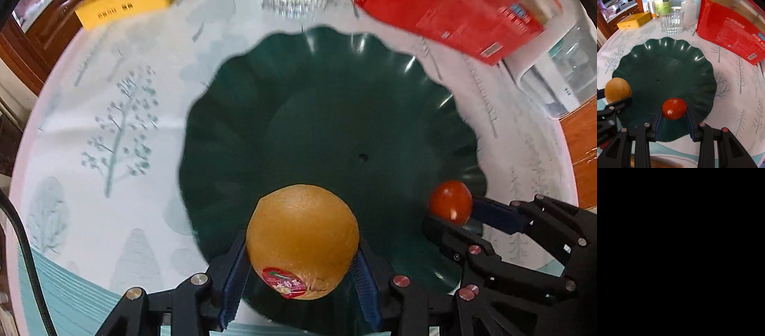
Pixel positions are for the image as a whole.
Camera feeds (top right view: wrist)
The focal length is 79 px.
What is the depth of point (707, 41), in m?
0.211
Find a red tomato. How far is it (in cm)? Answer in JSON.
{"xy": [674, 108], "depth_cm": 10.0}
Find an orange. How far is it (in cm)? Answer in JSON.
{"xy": [618, 89], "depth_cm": 10.4}
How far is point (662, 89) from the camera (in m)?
0.162
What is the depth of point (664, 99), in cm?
15.6
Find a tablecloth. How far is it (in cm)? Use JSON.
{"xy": [738, 90], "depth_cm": 16.2}
